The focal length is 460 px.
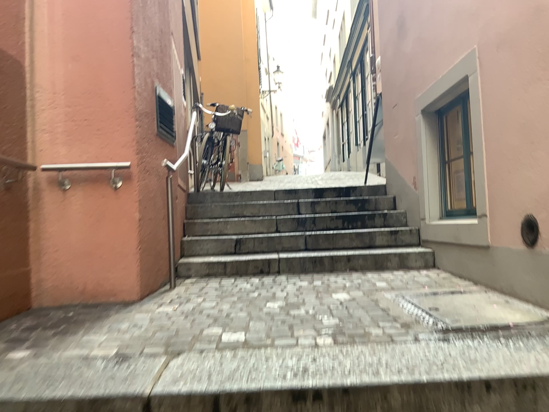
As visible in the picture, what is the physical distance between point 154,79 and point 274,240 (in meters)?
1.72

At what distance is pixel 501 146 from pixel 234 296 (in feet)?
5.86

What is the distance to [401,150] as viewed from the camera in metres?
4.40

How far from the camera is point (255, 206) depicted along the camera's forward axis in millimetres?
4742

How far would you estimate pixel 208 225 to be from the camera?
4.44 metres

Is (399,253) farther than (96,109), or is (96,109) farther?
(399,253)

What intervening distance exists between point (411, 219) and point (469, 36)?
1.73 metres

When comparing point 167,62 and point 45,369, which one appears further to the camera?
point 167,62

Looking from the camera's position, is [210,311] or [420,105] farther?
[420,105]

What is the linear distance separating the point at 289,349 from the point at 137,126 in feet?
5.87

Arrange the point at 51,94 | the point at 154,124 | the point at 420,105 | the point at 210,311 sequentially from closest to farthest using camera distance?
the point at 210,311 < the point at 51,94 < the point at 154,124 < the point at 420,105

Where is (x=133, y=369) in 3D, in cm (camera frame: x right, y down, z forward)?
(-49, 58, 165)

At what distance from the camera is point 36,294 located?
2.73 meters

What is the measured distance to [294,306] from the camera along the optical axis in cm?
249

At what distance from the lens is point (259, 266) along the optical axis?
3711 mm

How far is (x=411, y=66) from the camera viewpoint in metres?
4.03

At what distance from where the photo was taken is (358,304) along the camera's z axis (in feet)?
8.18

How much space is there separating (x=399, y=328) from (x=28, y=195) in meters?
2.23

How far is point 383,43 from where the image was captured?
4.97m

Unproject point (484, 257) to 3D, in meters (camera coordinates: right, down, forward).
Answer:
(1.31, 0.31, 2.81)

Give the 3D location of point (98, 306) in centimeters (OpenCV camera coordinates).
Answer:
(-100, 59, 267)

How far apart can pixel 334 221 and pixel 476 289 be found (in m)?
1.87

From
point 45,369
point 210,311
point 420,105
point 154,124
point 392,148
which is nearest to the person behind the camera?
point 45,369
